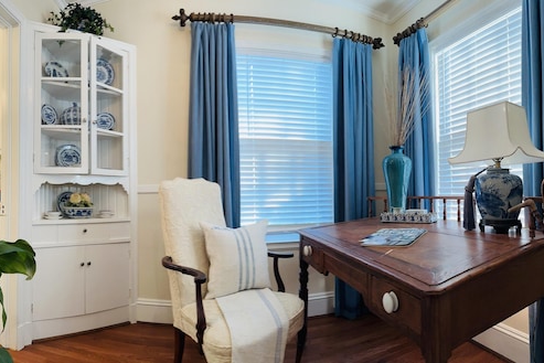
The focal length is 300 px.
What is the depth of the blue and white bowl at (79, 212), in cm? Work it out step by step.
Opposite edges: (60, 211), (93, 213)
Real size: about 23.9 cm
Size in the image = sqrt((93 - 60)^2 + (213 - 211)^2) = 33 px
Depth = focal length * real size / size in the image = 300 * 23.9 / 33 = 217.3 cm
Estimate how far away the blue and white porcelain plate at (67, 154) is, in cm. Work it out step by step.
Opposite edges: (55, 155), (80, 155)
Real size: about 18.9 cm
Size in the image = 80 - 55 = 25 px
Depth = focal length * real size / size in the image = 300 * 18.9 / 25 = 226.8 cm
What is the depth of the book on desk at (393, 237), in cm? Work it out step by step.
Opposite edges: (360, 243), (425, 230)
Real size: about 31.6 cm
Size in the image = sqrt((425 - 360)^2 + (243 - 230)^2) = 66 px
Depth = focal length * real size / size in the image = 300 * 31.6 / 66 = 143.6 cm
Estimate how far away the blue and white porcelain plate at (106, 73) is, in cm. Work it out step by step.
Opposite edges: (105, 59), (105, 84)
Real size: about 19.4 cm
Size in the image = 84 - 59 = 25 px
Depth = focal length * real size / size in the image = 300 * 19.4 / 25 = 232.8 cm
